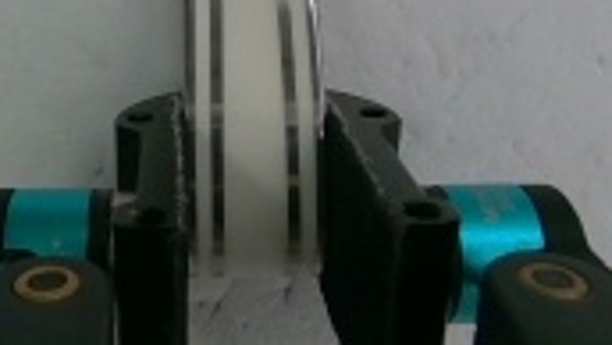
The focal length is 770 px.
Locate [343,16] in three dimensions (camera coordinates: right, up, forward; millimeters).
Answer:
(5, 23, 113)

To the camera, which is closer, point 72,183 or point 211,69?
point 211,69

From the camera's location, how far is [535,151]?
118 millimetres

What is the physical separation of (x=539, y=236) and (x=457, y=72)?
0.04 meters

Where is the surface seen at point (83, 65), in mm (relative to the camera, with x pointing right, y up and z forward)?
(-32, 15, 108)

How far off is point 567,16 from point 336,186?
0.05 m

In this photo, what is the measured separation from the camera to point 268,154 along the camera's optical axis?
8.5 cm

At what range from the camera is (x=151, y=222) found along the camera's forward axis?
0.230 ft

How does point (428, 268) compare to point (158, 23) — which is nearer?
point (428, 268)

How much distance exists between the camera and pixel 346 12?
11.3 cm

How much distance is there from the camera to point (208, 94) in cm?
8.6

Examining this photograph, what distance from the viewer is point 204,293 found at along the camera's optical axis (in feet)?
0.37

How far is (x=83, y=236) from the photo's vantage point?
75 mm

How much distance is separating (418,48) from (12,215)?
0.209 ft

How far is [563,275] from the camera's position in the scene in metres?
0.07

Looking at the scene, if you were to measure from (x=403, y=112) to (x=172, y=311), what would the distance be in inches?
2.14

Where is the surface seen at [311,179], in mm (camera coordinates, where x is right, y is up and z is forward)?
(0, -1, 87)

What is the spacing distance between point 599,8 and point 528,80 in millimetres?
14

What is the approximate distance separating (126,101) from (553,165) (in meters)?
0.06

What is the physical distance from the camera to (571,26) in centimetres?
11.8
